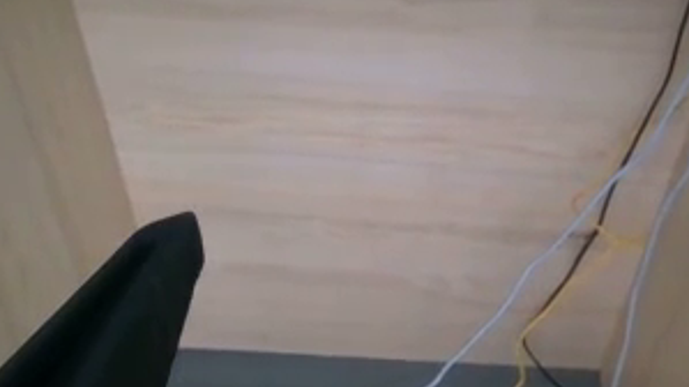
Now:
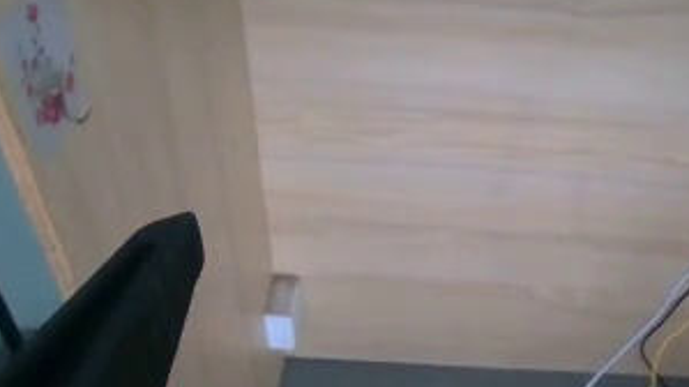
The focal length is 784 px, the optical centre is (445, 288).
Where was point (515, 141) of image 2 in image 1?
[362, 130]
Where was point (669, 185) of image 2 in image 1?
[524, 174]
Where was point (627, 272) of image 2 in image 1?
[499, 263]
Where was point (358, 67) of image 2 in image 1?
[194, 55]
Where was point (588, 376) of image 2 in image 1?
[476, 368]
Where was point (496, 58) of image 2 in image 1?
[329, 46]
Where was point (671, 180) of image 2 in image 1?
[525, 170]
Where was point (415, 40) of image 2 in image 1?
[246, 27]
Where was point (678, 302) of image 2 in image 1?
[555, 294]
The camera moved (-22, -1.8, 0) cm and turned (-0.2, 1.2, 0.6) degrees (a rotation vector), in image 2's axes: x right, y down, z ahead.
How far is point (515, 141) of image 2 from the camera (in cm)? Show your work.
In image 1: (362, 130)
Lens distortion: small
With the camera's turn undone = (362, 130) rotated by (0.2, -1.2, -0.6) degrees = (344, 128)
Shift in x = 344 - 515 = -171 px
Pixels from centre = 344 - 445 = -101 px
Depth = (focal length * move right - pixels from centre * move ahead) / shift = (784 * (-22) - (-101) * 0) / (-171) = (-17248 - 0) / (-171) = -17248 / (-171) = 100.9 cm
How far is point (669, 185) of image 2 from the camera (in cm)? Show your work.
In image 1: (524, 174)
Lens distortion: small
With the camera's turn undone = (524, 174) rotated by (0.2, -1.2, -0.6) degrees = (506, 171)
Shift in x = 506 - 669 = -163 px
Pixels from centre = 506 - 445 = 61 px
Depth = (focal length * move right - pixels from centre * move ahead) / shift = (784 * (-22) - 61 * 0) / (-163) = (-17248 - 0) / (-163) = -17248 / (-163) = 105.8 cm
